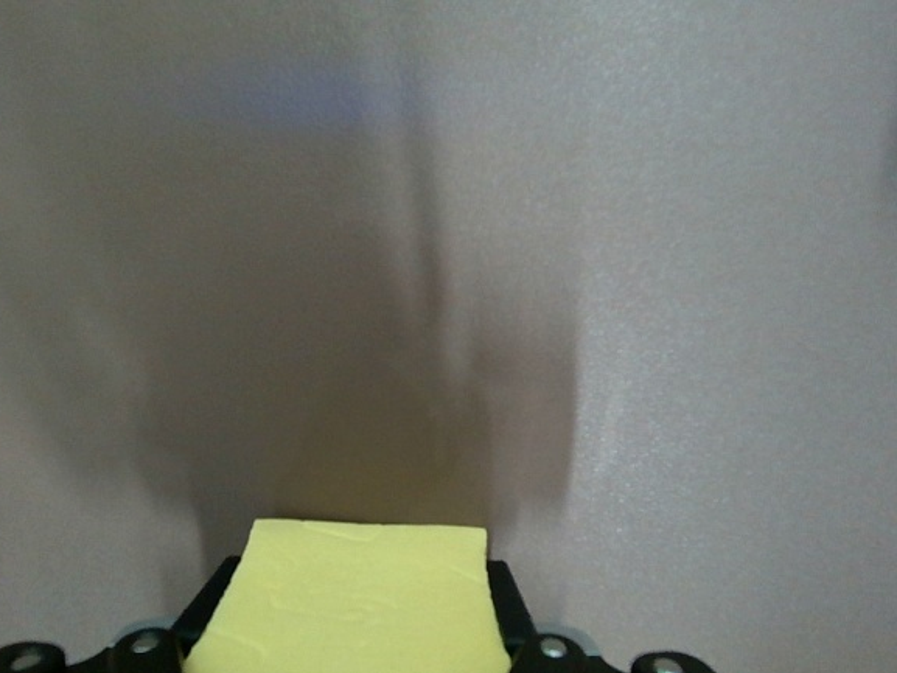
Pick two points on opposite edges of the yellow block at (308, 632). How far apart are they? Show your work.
Real size ≈ 5.8 cm
Opposite edges: (204, 632), (498, 632)
Size in pixels = 498 − 204 = 294 px
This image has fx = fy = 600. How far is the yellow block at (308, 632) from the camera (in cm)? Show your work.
Depth = focal length × real size ÷ size in pixels = 600 × 5.8 ÷ 294 = 11.8 cm
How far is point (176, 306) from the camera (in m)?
0.147
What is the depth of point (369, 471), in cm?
15.5
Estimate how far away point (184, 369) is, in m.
0.151
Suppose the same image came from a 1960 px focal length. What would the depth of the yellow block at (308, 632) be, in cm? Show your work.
Depth = focal length × real size ÷ size in pixels = 1960 × 5.8 ÷ 294 = 38.7 cm
